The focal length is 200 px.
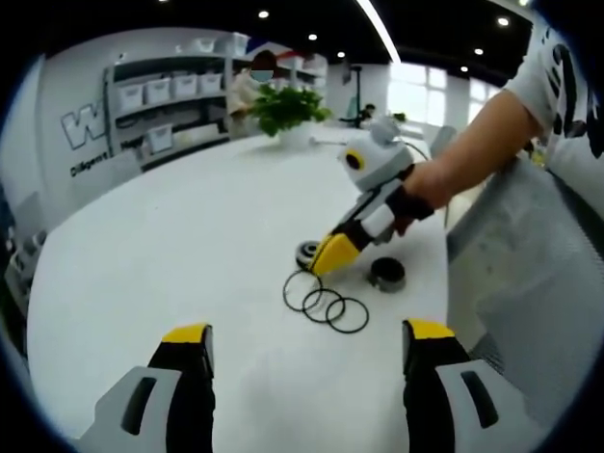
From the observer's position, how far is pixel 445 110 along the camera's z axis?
3278 mm

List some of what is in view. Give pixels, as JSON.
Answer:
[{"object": "rings", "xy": [326, 305]}]

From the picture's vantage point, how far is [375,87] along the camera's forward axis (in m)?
3.867

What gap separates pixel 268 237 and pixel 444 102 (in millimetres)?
5238

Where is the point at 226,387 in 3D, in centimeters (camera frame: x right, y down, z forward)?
(-6.3, 13.3, 12.4)

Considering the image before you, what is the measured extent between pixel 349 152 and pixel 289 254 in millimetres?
151

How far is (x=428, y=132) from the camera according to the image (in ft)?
12.054

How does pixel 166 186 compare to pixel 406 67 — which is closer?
pixel 166 186

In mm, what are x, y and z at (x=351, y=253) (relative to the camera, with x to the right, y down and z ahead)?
(49, 27, 201)

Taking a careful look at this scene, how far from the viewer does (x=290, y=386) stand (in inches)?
5.07

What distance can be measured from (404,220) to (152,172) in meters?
1.066

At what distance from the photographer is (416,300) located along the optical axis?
0.641 feet

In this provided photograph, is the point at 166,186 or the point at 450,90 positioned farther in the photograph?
the point at 450,90

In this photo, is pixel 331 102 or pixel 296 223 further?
pixel 331 102

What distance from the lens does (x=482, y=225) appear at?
231 mm

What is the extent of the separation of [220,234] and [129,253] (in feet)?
0.614

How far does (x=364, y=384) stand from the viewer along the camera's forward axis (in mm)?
126

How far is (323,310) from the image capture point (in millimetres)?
196
